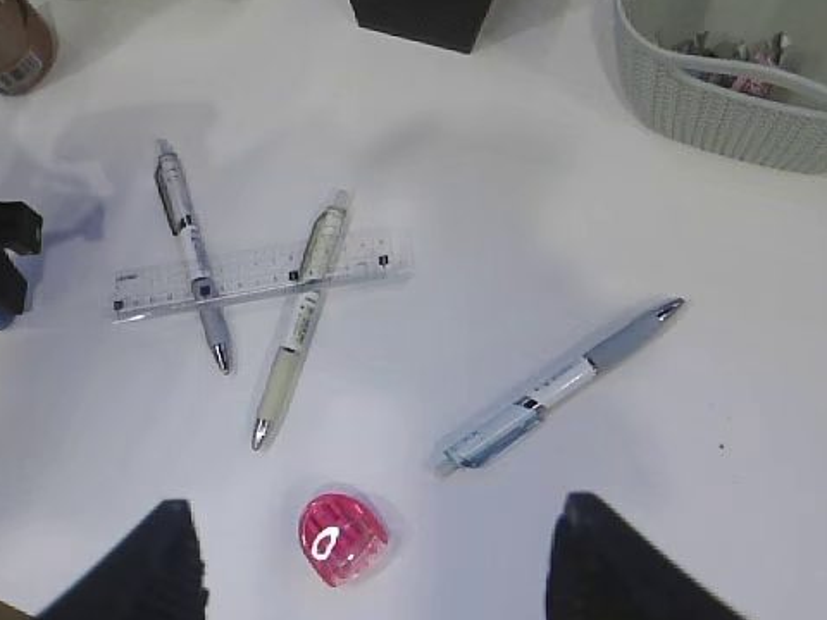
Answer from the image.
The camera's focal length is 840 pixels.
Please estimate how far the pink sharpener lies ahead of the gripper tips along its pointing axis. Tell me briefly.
Approximately 22.9 centimeters.
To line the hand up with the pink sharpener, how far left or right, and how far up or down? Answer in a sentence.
That's 0.7 centimeters to the left and 18.1 centimeters down.
